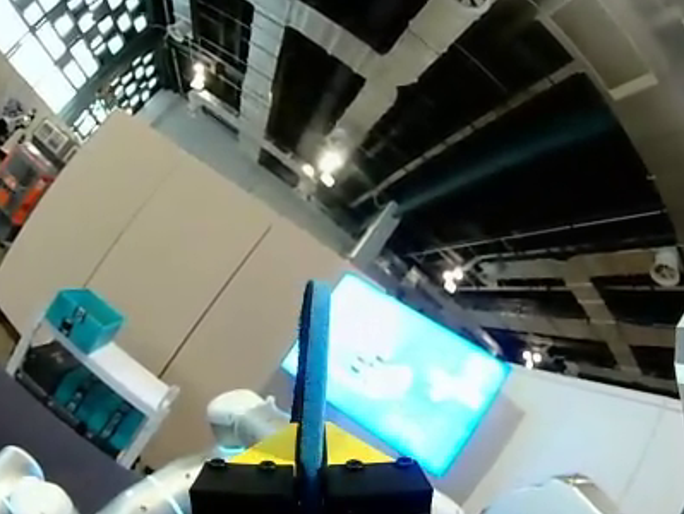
[request] I'm trying to tell which is farther from the camera, the point at (498,470) or the point at (228,441).
[reply] Between the point at (498,470) and the point at (228,441), the object deeper in the scene is the point at (498,470).
[request] Compared to the point at (246,412), how much farther from the lens is the point at (552,52)?
[reply] Measured from the camera, the point at (552,52) sits behind the point at (246,412) by 2.86 m.
[request] Give me the depth of the point at (412,23).
[reply] The image puts the point at (412,23) at a depth of 3.87 m.
